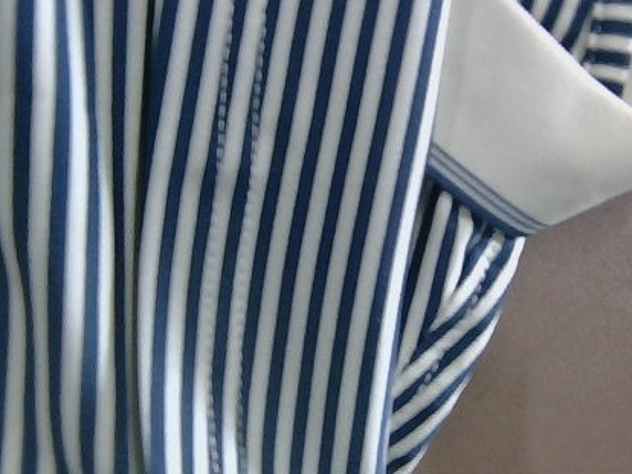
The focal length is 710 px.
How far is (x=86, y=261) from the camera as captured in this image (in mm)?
131

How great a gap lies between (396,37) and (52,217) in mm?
72

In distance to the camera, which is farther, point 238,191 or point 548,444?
point 548,444

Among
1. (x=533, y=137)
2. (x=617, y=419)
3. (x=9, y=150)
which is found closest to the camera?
(x=9, y=150)

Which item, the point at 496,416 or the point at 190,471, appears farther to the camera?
the point at 496,416

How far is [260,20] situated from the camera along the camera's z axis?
0.136 meters

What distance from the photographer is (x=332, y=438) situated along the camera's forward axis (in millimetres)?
142

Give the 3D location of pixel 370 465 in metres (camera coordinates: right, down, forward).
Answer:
(0.011, 0.047, 0.142)

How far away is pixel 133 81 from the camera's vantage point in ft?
0.445

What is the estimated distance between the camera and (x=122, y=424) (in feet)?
0.446

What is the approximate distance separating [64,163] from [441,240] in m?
0.075

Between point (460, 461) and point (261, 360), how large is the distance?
5.5 cm

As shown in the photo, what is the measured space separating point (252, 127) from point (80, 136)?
0.102 ft

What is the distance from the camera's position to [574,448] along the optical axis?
166 millimetres

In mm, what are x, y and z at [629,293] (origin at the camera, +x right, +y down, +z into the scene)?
(77, 14, 168)

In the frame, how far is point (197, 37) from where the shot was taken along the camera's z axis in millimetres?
135

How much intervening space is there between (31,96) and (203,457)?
73mm

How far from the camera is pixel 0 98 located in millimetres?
125

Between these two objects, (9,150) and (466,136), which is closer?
(9,150)

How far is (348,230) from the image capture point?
13.9 cm

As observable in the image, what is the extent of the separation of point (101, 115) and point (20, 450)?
0.212ft

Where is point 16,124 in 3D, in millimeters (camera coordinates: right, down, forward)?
(-51, -19, 125)

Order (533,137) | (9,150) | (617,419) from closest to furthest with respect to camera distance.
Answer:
(9,150)
(533,137)
(617,419)
